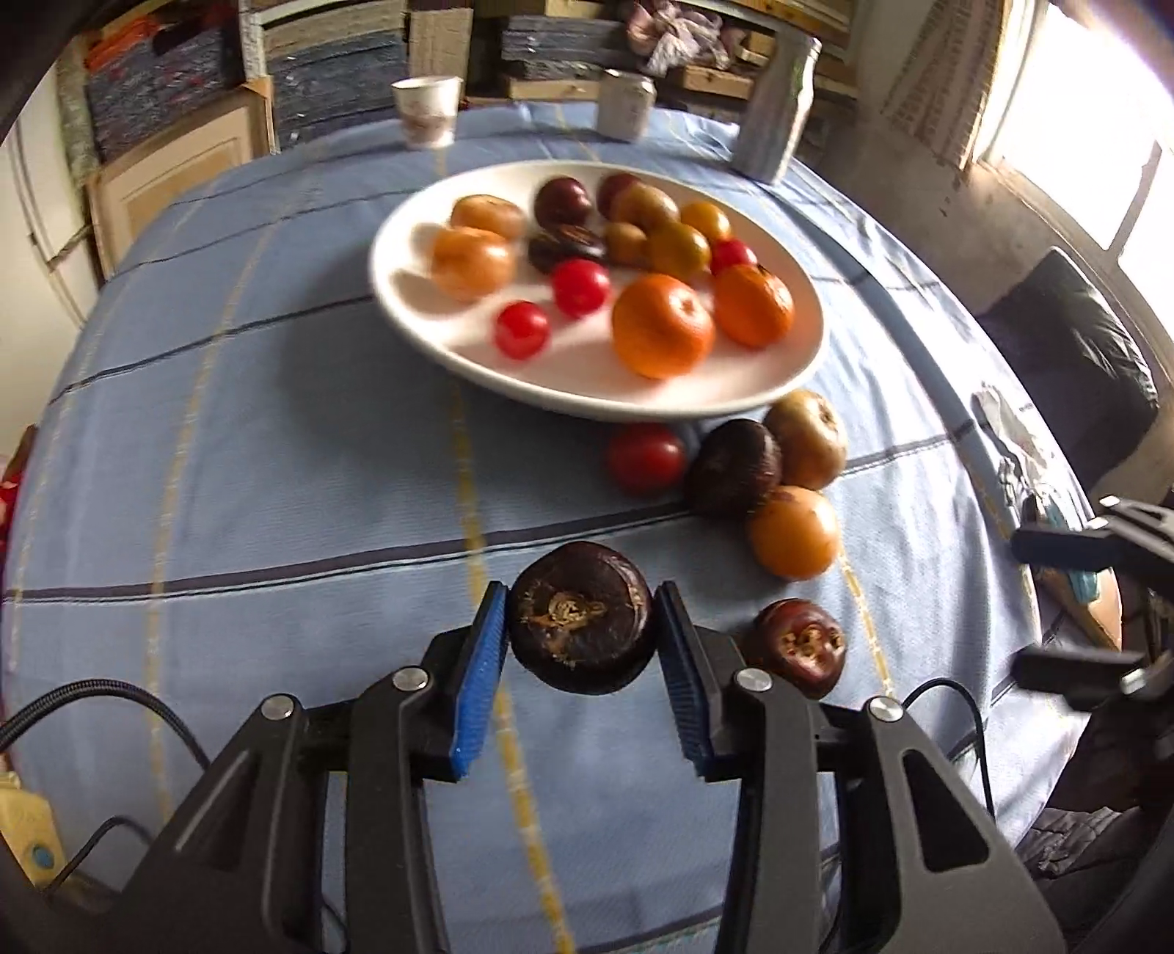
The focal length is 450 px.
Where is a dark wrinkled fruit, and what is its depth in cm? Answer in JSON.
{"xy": [577, 607], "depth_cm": 10.9}
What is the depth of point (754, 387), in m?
0.200
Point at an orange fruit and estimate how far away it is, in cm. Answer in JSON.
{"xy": [662, 329], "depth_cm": 17.4}
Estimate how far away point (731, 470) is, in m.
0.162
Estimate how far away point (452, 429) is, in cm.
19.1
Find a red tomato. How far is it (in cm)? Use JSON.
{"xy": [646, 455], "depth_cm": 16.9}
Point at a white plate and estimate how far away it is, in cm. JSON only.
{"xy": [577, 376], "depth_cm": 19.9}
